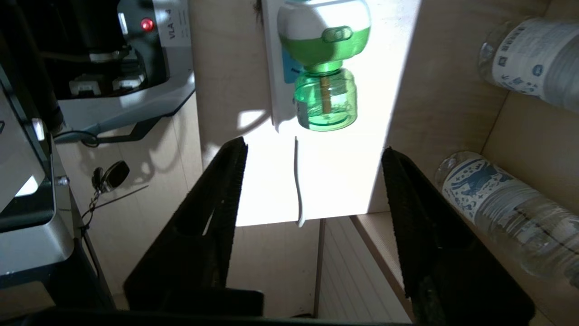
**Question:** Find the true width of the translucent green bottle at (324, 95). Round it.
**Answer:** 0.04 m wide.

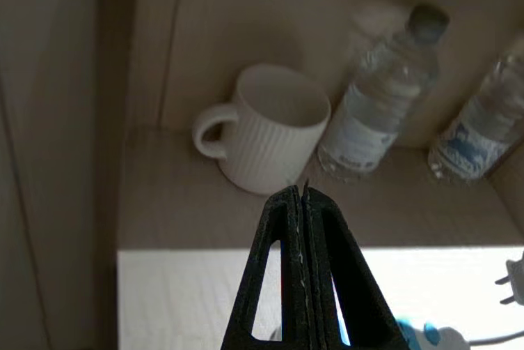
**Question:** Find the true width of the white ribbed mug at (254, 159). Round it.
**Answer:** 0.12 m wide.

